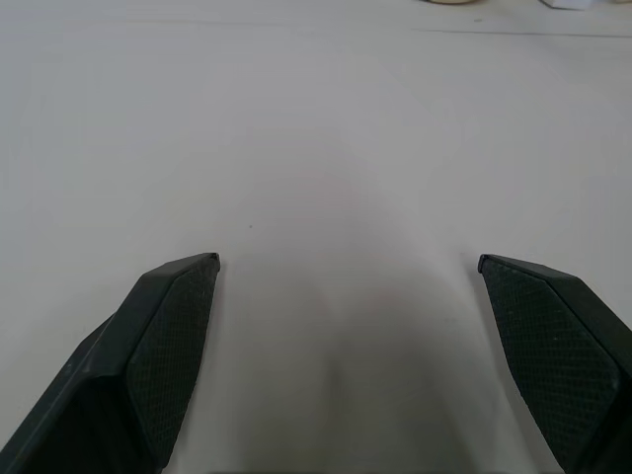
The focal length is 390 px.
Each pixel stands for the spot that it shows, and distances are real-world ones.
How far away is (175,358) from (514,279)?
0.072 meters

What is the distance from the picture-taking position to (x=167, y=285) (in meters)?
0.071

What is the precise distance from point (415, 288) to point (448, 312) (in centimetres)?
1.1

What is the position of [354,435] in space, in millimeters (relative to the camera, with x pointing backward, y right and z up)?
(-83, 8, -43)

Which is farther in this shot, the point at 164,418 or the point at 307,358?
the point at 307,358

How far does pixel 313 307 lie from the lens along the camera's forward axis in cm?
10.3

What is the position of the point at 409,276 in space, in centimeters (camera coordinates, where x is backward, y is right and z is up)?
(-11.2, 2.7, -1.1)

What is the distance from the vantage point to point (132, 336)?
0.200 ft

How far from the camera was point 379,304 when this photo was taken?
4.13 inches

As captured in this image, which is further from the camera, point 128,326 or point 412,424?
point 412,424

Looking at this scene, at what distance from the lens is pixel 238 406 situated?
0.086m

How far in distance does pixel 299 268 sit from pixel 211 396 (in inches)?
1.64

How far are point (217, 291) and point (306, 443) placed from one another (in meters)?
0.045

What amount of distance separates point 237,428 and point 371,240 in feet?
0.214

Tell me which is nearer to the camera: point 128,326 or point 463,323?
point 128,326

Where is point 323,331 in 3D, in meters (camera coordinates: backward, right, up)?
(-0.099, 0.002, -0.024)

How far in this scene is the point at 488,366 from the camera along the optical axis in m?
0.094

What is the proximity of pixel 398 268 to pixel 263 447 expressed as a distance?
0.060 meters

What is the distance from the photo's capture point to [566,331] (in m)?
0.066

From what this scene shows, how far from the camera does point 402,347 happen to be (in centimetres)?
9.7

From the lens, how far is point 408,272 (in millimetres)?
113
